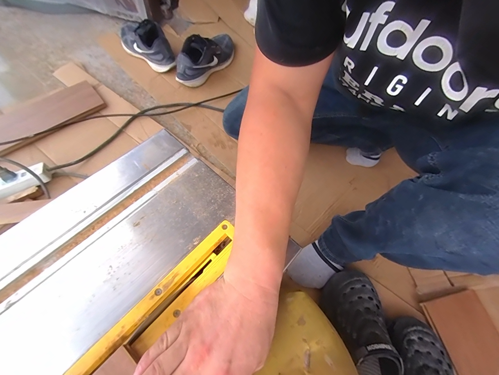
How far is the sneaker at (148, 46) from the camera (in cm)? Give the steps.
Opposite edges: (133, 22), (161, 72)
Actual size parallel to the image plane: about 21.1 cm
Size in the image = sqrt((161 - 133)^2 + (72 - 22)^2) = 57 px
Focal length: about 230 px
Distance = focal length * actual size / size in the image = 230 * 21.1 / 57 = 85.1 cm
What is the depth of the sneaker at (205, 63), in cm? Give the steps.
Opposite edges: (176, 59), (232, 59)
Actual size parallel to the image plane: about 20.3 cm
Size in the image = 232 - 176 = 56 px
Distance = focal length * actual size / size in the image = 230 * 20.3 / 56 = 83.4 cm
